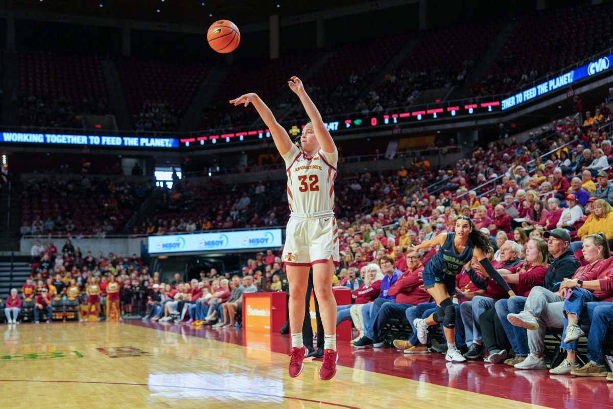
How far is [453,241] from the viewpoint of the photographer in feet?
23.2

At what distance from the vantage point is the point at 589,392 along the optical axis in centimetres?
494

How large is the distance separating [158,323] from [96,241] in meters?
11.6

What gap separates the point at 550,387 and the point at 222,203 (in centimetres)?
2505

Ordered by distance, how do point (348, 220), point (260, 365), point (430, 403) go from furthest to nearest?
point (348, 220), point (260, 365), point (430, 403)

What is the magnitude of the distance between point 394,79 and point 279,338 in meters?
22.3

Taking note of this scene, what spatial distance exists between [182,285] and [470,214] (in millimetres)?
9695

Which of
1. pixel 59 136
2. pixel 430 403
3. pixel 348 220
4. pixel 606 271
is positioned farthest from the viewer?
pixel 59 136

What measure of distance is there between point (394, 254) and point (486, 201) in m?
3.07

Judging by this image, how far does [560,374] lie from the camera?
19.4 ft

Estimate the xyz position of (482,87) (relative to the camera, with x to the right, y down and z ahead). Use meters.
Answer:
(7.67, -5.08, 27.34)

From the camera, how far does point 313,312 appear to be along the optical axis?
1059 centimetres

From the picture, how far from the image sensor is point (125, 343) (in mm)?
10781

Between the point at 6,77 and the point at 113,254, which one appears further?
the point at 6,77

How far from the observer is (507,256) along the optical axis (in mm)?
7723

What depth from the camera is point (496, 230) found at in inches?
451

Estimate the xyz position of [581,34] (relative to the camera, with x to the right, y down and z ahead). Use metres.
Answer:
(11.18, -6.92, 25.61)

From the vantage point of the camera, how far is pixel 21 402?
4.95 m

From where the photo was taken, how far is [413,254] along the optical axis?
863 centimetres

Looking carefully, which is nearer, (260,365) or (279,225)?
(260,365)

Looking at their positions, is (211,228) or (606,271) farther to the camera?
(211,228)

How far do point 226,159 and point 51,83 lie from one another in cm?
1014

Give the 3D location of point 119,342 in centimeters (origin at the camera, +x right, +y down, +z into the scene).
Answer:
(-325, 240, 1091)
